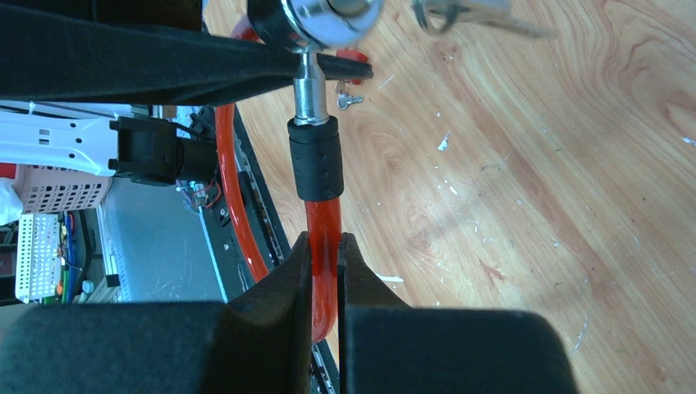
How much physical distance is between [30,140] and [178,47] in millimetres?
387

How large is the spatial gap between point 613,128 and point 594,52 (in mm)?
56

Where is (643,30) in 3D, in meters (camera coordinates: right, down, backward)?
(0.196, -0.108, -0.230)

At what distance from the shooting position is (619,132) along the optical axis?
0.773ft

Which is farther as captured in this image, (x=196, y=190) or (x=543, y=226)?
(x=196, y=190)

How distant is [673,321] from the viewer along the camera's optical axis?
21.5 centimetres

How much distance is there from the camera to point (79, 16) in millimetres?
100

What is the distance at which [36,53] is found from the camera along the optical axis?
8.2 cm

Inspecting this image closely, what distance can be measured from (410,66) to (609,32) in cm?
15.6

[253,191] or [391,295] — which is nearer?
[391,295]

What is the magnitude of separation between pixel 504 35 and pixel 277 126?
0.29 m

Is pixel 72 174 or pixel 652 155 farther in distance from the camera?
pixel 72 174

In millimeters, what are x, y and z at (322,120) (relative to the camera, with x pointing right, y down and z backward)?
(-7, -23, -109)

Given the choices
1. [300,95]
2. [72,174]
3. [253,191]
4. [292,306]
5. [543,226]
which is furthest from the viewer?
[72,174]

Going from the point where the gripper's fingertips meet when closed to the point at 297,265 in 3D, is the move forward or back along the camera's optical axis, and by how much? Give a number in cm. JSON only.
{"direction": "back", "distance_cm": 4.4}

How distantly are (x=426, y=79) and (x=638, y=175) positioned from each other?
0.594 feet

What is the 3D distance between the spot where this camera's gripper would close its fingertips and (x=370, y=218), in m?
0.22

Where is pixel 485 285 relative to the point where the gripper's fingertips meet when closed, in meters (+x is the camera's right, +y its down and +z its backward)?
(0.121, 0.054, -0.138)

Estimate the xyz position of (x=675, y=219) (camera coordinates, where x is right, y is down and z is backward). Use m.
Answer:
(0.204, 0.015, -0.216)

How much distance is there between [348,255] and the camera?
11.5 centimetres

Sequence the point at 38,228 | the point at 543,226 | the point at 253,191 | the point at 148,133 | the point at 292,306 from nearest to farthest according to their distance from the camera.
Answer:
the point at 292,306 < the point at 543,226 < the point at 148,133 < the point at 253,191 < the point at 38,228

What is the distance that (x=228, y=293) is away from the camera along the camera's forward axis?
51.4 centimetres

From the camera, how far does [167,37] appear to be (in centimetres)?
9.8

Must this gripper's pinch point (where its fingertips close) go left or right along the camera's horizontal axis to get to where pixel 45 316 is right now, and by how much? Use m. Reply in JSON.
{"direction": "left", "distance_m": 0.023}

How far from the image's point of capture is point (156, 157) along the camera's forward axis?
1.446ft

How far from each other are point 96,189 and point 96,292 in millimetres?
245

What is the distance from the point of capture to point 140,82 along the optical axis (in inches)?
3.84
